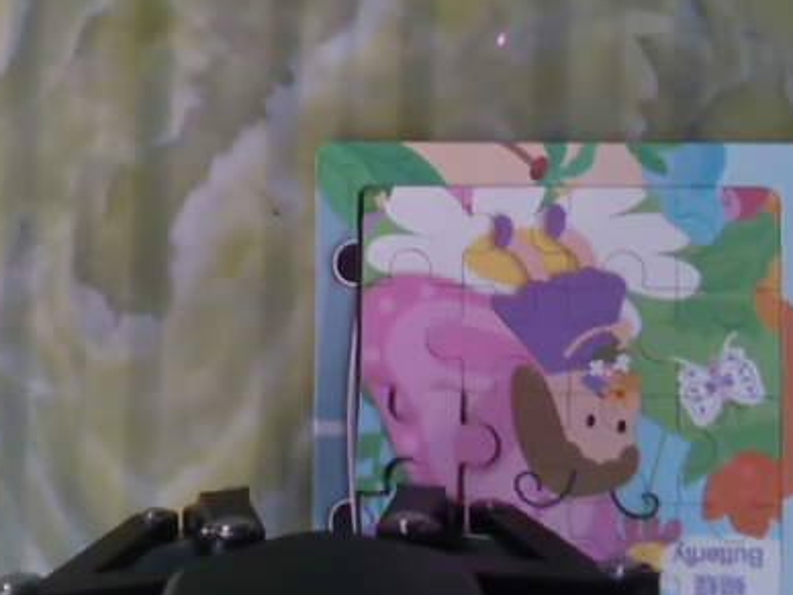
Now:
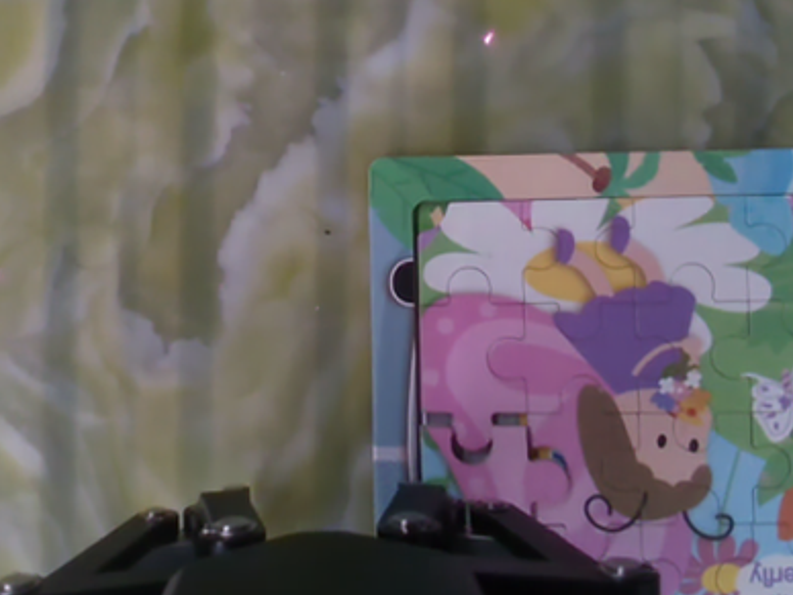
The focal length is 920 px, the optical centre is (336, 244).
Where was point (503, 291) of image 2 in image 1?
[443, 273]
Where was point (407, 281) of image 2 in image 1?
[351, 261]
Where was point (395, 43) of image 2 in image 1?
[346, 32]
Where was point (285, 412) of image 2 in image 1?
[230, 385]
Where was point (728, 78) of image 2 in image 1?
[665, 74]
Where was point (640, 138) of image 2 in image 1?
[579, 129]
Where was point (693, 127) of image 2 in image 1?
[630, 120]
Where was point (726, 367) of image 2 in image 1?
[654, 351]
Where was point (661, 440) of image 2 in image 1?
[589, 420]
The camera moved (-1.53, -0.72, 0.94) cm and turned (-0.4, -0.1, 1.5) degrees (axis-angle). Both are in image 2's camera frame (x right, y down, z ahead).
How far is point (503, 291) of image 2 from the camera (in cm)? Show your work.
In image 1: (443, 273)
Lens distortion: small
With the camera's turn undone = (443, 273) rotated by (0.4, 0.1, -1.5) degrees = (445, 264)
Parallax in x = 445 - 503 = -58 px
Pixels from centre = 445 - 336 = 109 px
Depth = (focal length · move right - pixels from centre · move ahead) / parallax = (920 · (-1.53) - 109 · 0.94) / (-58) = (-1407.6 - 102.46) / (-58) = -1510.06 / (-58) = 26.0 cm
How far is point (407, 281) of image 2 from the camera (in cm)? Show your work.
In image 1: (351, 261)
Lens distortion: small
With the camera's turn undone = (351, 261) rotated by (0.4, 0.1, -1.5) degrees = (353, 254)
Parallax in x = 353 - 407 = -54 px
Pixels from centre = 353 - 336 = 17 px
Depth = (focal length · move right - pixels from centre · move ahead) / parallax = (920 · (-1.53) - 17 · 0.94) / (-54) = (-1407.6 - 15.98) / (-54) = -1423.58 / (-54) = 26.4 cm
